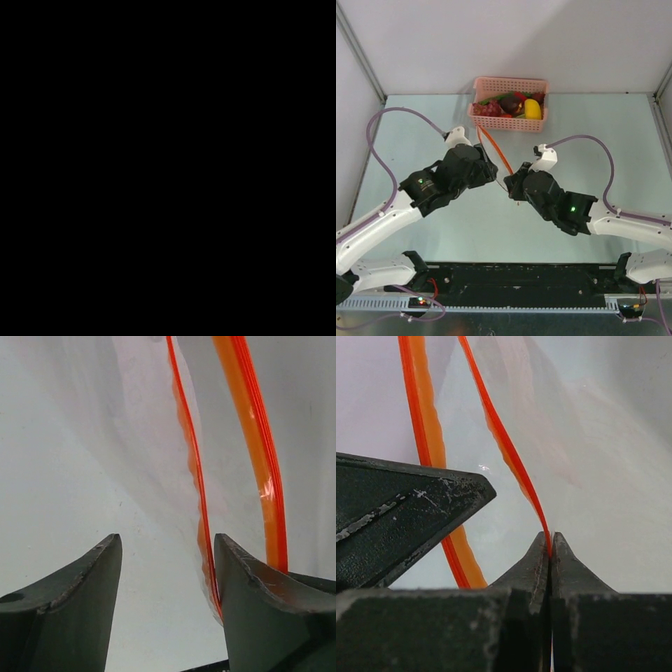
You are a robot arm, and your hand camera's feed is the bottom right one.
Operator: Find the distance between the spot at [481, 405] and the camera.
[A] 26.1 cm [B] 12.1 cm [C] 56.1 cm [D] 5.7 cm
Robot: [C]
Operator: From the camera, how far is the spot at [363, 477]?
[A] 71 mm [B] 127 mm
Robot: [B]
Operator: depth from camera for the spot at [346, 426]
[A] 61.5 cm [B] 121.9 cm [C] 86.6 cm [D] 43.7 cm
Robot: [A]
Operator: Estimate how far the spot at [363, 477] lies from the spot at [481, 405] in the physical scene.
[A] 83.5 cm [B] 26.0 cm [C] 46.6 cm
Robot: [C]
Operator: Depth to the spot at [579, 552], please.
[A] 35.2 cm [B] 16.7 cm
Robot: [A]
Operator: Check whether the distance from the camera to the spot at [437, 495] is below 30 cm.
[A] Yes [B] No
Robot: [A]
